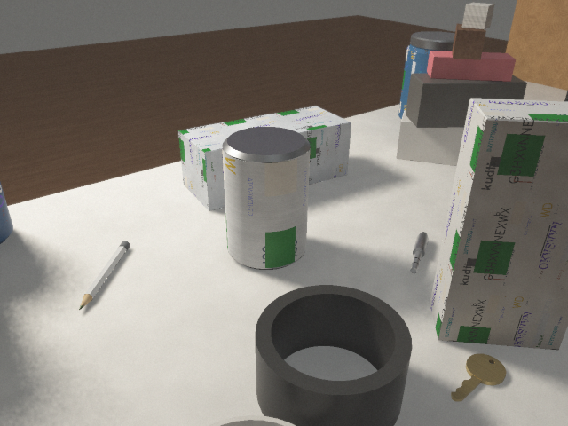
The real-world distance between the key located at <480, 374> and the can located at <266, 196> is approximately 203 mm.
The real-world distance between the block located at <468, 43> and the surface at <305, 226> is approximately 310 mm.
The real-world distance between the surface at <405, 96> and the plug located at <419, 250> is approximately 387 mm.
